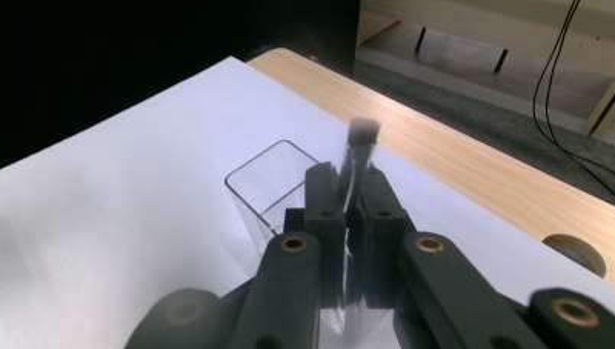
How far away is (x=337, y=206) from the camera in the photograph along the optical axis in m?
0.084

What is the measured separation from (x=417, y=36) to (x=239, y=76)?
163.7 centimetres

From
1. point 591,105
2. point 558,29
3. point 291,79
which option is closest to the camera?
point 291,79

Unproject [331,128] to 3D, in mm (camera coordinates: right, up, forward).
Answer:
(30, 58, 420)

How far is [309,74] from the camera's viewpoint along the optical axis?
55.1 centimetres

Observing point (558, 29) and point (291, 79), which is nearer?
point (291, 79)

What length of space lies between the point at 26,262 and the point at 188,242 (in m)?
0.168

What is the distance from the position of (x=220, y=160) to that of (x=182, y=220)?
0.089 meters

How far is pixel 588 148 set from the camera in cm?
119.0

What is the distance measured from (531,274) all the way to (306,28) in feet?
3.608

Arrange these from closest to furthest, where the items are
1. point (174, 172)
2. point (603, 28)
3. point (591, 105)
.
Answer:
point (174, 172) → point (603, 28) → point (591, 105)

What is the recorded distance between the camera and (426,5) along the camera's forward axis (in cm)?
136.5

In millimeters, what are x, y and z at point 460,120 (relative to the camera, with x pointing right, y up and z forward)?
(632, 223, 1365)

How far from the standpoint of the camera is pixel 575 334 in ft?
0.161

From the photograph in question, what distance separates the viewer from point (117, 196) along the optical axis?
0.387 meters

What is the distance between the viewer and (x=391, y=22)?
6.398 ft

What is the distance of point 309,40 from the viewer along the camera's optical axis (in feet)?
3.992

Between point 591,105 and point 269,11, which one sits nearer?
point 269,11

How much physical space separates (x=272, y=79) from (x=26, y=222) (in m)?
0.357

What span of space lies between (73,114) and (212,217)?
694 millimetres

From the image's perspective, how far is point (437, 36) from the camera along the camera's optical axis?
6.004 feet

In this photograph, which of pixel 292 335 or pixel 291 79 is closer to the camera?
pixel 292 335

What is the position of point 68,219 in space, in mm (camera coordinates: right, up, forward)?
(-267, -50, 372)
